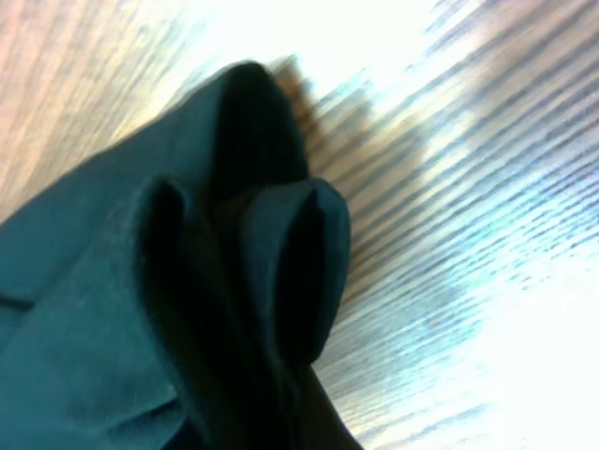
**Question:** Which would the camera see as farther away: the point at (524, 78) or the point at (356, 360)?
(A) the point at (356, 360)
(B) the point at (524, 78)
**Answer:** (A)

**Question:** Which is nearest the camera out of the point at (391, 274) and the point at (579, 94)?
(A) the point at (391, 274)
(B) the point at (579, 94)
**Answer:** (B)

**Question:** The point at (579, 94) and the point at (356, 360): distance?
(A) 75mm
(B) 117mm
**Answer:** (B)

